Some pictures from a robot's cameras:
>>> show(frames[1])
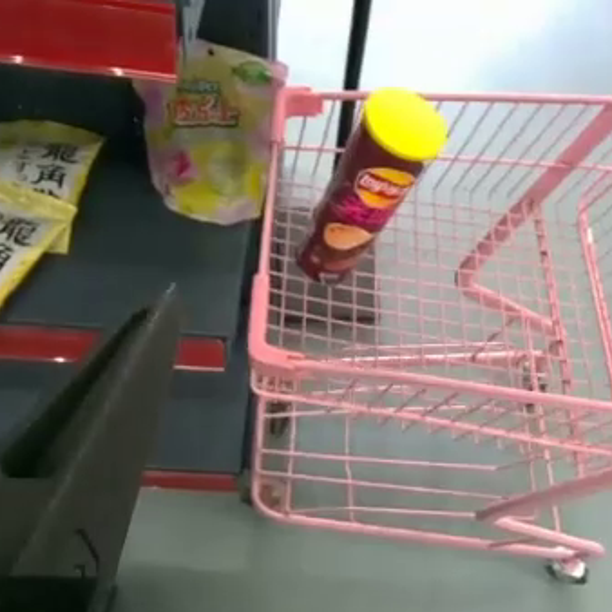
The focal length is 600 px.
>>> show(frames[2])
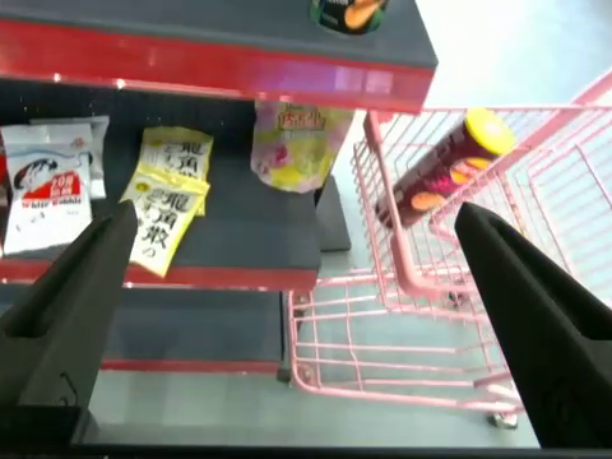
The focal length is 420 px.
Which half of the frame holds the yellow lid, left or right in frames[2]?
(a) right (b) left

a

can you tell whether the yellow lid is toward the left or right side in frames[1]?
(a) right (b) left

a

